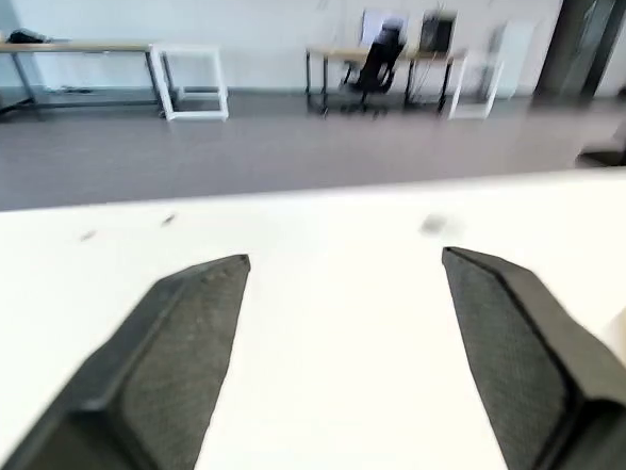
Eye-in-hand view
The range from the camera to the surface at <508, 424> is 6.4cm.
The surface at <480, 288> has a depth from the camera of 7.4cm.
A straight line from the surface at <213, 341> to the surface at <480, 288> would be 6.5cm long.
The distance separating the surface at <468, 313> and the surface at <508, 424> is roughly 2.5cm.
